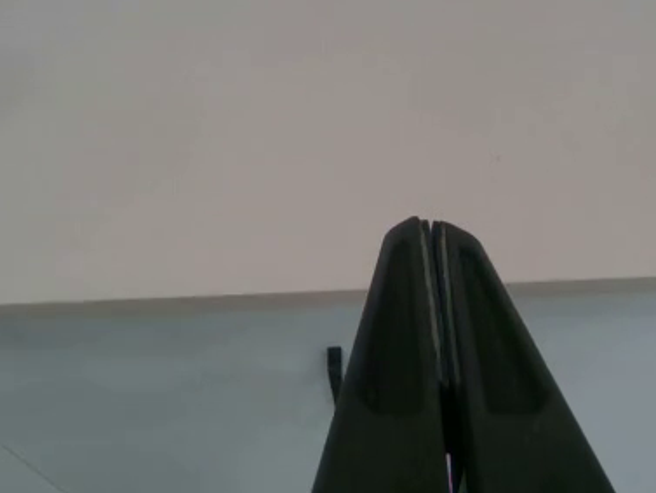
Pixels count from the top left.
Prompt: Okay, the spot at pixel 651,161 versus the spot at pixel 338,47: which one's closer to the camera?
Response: the spot at pixel 651,161

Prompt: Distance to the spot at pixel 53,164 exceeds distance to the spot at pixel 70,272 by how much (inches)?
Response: 2.8 inches

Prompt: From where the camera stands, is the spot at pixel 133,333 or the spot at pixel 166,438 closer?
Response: the spot at pixel 133,333

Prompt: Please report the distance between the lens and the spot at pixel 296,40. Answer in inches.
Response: 22.9 inches

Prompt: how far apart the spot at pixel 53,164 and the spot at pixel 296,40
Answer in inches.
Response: 10.2 inches

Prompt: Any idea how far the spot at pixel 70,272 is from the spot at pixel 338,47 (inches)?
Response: 13.0 inches

